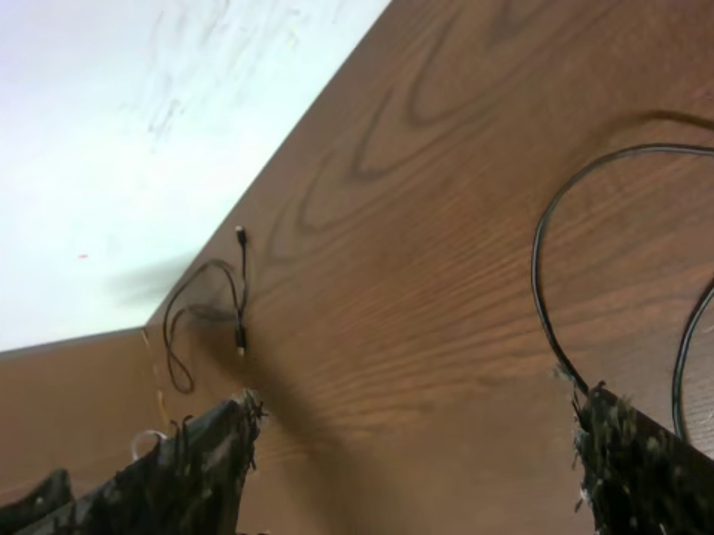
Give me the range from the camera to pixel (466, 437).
42.5 centimetres

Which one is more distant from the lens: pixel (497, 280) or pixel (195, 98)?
Pixel (195, 98)

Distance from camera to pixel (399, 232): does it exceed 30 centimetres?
Yes

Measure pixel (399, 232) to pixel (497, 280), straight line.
11.4 centimetres

